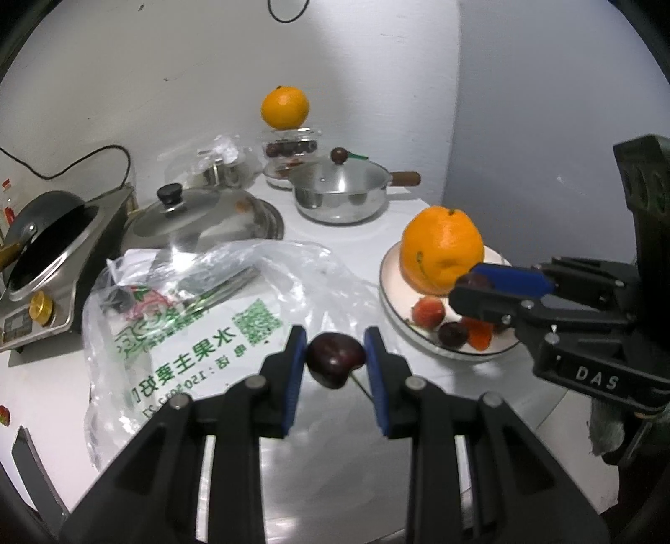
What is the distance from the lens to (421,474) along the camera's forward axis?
0.043 metres

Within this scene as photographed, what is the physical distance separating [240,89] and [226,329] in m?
0.529

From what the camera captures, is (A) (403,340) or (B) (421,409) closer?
(B) (421,409)

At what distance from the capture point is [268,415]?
0.068m

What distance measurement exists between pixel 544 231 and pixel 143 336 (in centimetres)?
64.2

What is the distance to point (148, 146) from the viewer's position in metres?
0.438

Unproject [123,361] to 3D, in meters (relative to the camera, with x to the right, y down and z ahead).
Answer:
(-0.226, 0.098, 0.193)

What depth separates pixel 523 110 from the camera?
0.306 m

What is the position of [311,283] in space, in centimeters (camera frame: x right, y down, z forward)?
(-2.1, 1.2, 23.9)

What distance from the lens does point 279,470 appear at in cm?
14.8

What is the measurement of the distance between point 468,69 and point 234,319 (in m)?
0.637

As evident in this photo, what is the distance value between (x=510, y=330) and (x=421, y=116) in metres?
0.690

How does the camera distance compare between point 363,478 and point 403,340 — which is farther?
point 403,340

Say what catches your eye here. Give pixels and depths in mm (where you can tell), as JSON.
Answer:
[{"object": "printed plastic bag", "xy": [201, 317], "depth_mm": 261}, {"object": "black wok", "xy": [45, 234]}, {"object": "strawberry", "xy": [427, 312], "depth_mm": 222}, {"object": "loose cherry", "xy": [452, 333], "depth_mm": 204}, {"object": "dark cherry", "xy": [335, 360], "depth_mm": 104}, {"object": "lidded steel pan", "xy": [341, 188]}]

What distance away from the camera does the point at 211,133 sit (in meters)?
0.492

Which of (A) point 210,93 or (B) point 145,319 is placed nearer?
(B) point 145,319

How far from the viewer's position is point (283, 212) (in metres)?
0.436

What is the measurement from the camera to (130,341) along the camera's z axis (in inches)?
8.19
